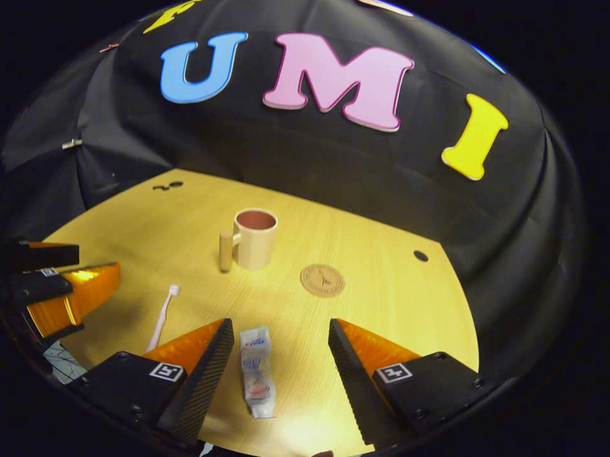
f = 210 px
The segment joining the cup @ <254, 238> and the small white toothpaste tube @ <257, 371> has a length of 9.3 in.
From where the picture was taken, the cup @ <254, 238> is about 13.3 in away.
Of the coaster @ <322, 280> and the small white toothpaste tube @ <257, 371>, the lower depth value goes to the small white toothpaste tube.
The surface at <340, 152> lies at roughly 21.2 in from the camera.
From where the picture was taken, the toothbrush @ <161, 316> is about 8.8 in away.
The camera depth at the surface at <215, 139> is 23.0 in.
From the surface at <401, 193> to the toothbrush @ <161, 316> it is 26.6 in.
